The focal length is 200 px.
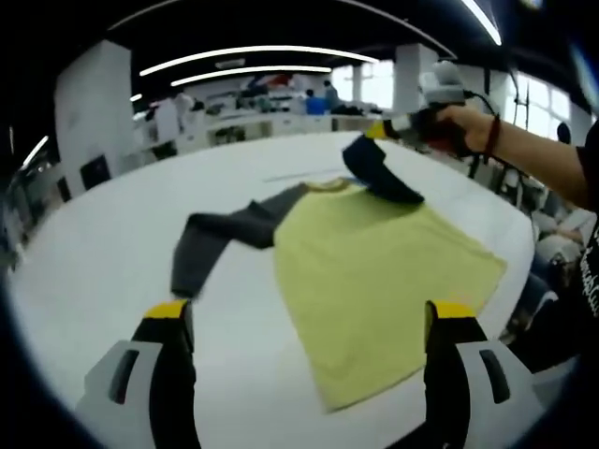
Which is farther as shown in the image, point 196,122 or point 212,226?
point 196,122

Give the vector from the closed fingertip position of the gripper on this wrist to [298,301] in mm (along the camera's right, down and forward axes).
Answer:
(-8, 46, 98)

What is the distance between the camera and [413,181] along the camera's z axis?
1.698 feet

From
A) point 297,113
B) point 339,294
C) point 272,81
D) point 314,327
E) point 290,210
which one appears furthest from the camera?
point 272,81

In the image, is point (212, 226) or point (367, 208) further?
point (367, 208)

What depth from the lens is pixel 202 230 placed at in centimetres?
32.6

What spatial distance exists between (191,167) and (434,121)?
2.569 ft

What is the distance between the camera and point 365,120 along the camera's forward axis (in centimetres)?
271.0

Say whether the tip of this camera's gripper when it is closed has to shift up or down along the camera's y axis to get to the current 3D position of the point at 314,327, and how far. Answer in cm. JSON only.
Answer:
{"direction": "down", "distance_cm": 6.7}

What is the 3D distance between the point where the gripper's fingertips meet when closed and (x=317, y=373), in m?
0.101

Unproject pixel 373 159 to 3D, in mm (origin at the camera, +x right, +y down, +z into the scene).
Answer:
(119, -108, 329)

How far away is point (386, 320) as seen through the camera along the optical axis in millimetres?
193

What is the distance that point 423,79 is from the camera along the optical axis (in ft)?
0.672

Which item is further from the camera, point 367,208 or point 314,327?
point 367,208

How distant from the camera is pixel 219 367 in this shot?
5.79 inches

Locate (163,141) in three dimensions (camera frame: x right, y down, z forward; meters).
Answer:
(-1.636, -0.892, 1.700)

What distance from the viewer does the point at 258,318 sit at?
201 mm

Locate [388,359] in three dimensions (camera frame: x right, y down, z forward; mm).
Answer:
(83, 142, 153)

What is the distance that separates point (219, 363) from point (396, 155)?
34.31 inches

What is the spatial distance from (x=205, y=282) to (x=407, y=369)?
0.885ft

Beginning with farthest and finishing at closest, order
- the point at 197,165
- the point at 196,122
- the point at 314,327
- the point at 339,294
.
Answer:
the point at 196,122 > the point at 197,165 > the point at 339,294 > the point at 314,327

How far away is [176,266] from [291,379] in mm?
230

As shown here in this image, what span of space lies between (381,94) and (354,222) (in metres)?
5.512

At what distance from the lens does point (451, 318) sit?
2.71 inches

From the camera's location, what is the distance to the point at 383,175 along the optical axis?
0.351 meters

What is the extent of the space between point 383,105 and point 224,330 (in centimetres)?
567.5

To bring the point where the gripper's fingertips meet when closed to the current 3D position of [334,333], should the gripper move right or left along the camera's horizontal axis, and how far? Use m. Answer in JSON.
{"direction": "right", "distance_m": 0.032}
